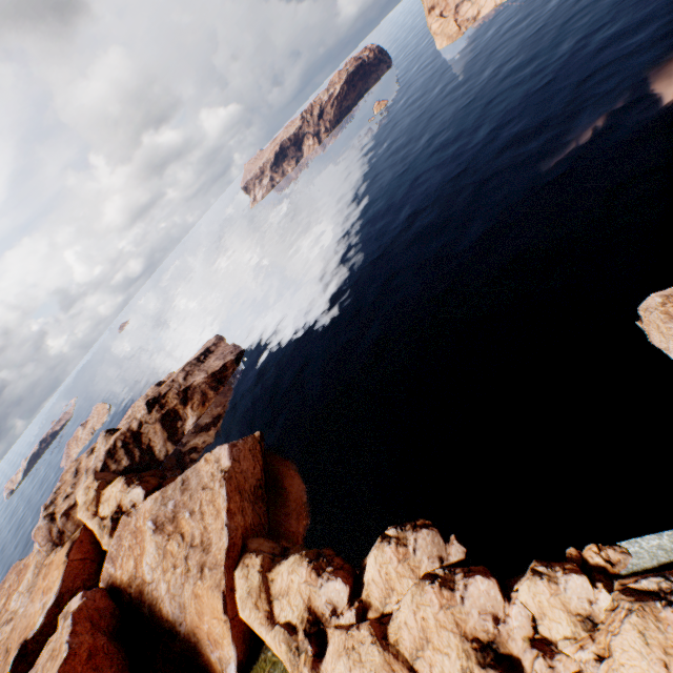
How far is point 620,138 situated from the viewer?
127ft

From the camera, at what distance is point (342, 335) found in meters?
53.3

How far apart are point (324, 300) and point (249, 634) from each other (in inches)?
1906

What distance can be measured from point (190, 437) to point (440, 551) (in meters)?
56.9

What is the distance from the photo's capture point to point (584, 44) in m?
55.8

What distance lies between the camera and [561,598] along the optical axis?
62.4 ft

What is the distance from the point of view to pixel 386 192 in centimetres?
7500

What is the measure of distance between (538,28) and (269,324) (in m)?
85.6

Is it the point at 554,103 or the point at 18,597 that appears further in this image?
the point at 18,597

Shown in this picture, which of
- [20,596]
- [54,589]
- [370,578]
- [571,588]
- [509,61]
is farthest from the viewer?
[509,61]

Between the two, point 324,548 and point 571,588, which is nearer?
point 571,588

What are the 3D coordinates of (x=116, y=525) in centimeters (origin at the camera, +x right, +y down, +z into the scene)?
(-3513, 3010, 5366)

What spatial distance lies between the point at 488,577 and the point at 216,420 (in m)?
55.2

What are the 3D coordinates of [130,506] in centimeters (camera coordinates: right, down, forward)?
(-3417, 2823, 5594)

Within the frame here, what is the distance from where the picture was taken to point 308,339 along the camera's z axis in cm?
5994

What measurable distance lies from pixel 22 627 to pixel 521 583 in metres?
69.9

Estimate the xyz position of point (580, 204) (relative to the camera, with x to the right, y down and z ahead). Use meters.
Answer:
(26.84, -14.49, 36.94)

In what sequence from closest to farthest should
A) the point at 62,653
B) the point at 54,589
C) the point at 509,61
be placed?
1. the point at 62,653
2. the point at 54,589
3. the point at 509,61

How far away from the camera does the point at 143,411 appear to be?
70.2m

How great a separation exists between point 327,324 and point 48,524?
222ft

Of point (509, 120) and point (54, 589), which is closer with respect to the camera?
point (54, 589)

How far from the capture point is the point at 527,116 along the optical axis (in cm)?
5469

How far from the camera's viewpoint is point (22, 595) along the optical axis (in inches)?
2461
